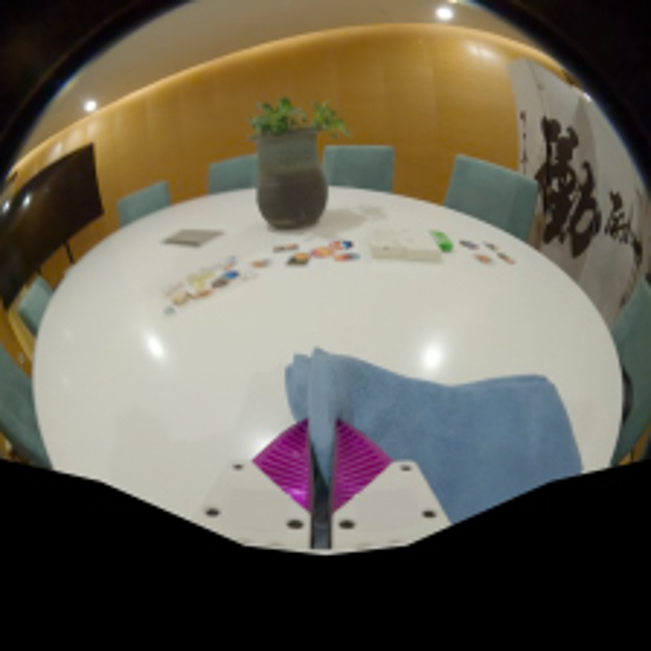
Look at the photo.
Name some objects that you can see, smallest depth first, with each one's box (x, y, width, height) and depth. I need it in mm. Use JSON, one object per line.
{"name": "dark ceramic vase", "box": [256, 128, 72, 102], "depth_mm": 558}
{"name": "gray notebook", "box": [163, 230, 61, 17], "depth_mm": 742}
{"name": "teal chair", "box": [445, 154, 93, 87], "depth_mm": 838}
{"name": "teal chair", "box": [323, 145, 72, 47], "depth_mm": 1335}
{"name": "teal chair", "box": [116, 180, 55, 47], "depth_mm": 1415}
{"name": "teal chair", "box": [209, 154, 50, 41], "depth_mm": 1515}

